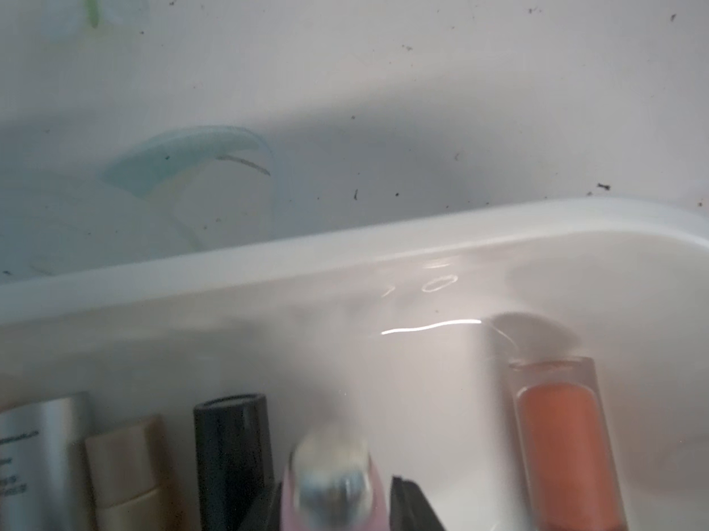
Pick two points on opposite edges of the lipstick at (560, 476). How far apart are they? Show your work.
Real span: about 2.4 cm
Endpoints: (527, 483), (615, 467)
Span in the image = sqrt((615 - 527)^2 + (483 - 467)^2) = 89 px
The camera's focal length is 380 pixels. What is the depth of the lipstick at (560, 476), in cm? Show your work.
Depth = focal length * real span / span in the image = 380 * 2.4 / 89 = 10.2 cm
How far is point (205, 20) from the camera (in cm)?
13.3
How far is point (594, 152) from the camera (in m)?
0.130
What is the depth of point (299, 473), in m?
0.086
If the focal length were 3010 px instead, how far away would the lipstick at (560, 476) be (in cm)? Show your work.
Depth = focal length * real span / span in the image = 3010 * 2.4 / 89 = 81.2 cm
